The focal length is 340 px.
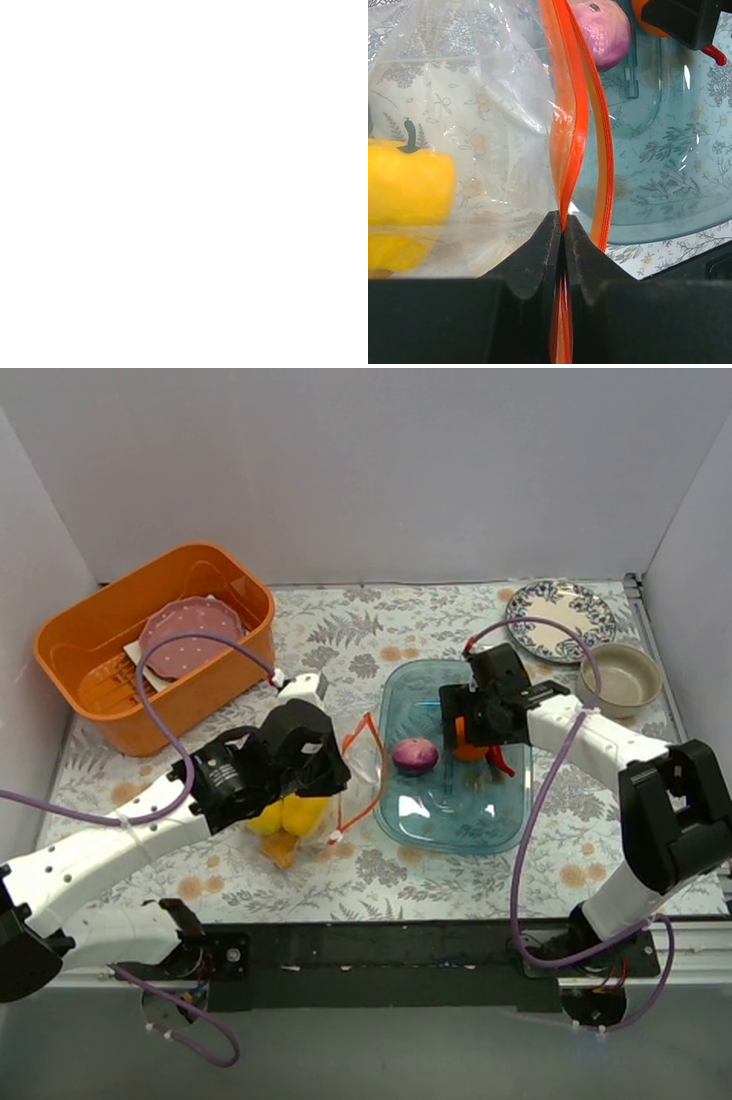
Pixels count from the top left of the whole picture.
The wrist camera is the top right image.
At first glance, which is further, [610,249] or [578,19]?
[610,249]

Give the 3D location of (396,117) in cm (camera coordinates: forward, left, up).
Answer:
(28.4, 12.6, 5.3)

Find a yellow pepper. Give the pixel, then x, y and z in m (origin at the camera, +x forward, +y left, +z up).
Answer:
(391, 196), at (0.216, 0.098, -0.009)

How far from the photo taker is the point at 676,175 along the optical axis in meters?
0.399

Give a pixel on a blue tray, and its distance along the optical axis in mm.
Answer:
[711,167], 418 mm

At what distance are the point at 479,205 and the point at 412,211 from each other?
0.100m

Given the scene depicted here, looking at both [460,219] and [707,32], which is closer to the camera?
[707,32]

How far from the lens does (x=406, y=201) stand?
21.8cm

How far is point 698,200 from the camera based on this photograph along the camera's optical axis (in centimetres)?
41.6

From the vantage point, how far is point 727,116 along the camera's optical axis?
0.419 m

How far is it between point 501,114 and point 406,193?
127mm

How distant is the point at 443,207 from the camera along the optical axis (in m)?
0.232

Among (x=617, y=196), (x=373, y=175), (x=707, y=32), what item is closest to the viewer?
(x=373, y=175)

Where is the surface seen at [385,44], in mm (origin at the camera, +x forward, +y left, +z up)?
(277, 132, 111)

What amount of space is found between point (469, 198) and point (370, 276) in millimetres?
105

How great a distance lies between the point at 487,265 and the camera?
32.6 centimetres

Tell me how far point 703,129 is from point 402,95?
1.094 feet

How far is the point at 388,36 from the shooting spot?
0.277 meters

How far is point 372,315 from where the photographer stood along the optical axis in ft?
0.102
